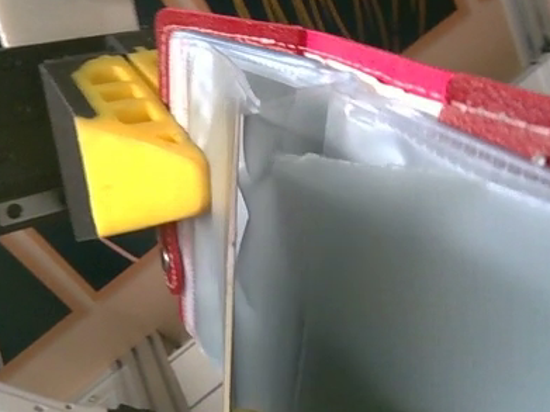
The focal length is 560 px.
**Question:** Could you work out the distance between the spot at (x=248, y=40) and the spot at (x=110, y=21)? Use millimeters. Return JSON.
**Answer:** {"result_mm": 99}

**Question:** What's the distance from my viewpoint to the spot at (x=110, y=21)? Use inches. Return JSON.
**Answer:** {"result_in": 8}

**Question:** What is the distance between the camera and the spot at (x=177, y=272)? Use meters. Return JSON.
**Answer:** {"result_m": 0.17}

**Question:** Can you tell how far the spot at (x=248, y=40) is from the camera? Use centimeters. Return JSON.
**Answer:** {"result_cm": 12}

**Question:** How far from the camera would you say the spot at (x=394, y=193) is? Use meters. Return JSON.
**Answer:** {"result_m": 0.09}

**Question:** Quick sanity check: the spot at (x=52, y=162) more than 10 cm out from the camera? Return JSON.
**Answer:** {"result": true}

